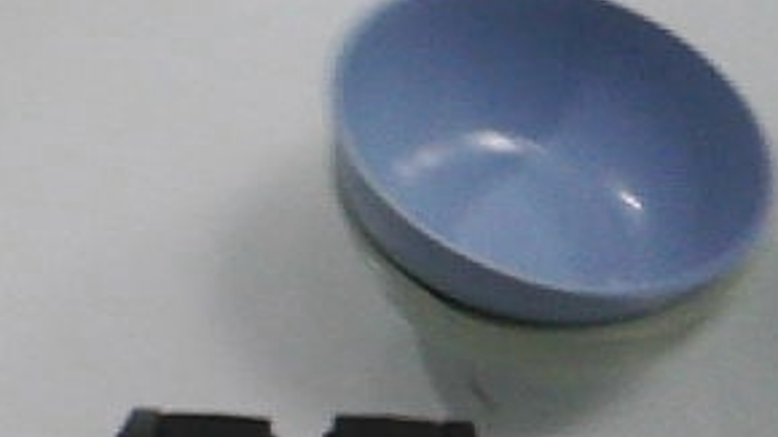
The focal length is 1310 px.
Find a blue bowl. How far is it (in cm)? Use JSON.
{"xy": [548, 154], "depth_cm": 45.1}
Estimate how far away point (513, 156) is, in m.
0.452
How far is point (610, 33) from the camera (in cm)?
43.7
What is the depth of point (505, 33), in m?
0.447
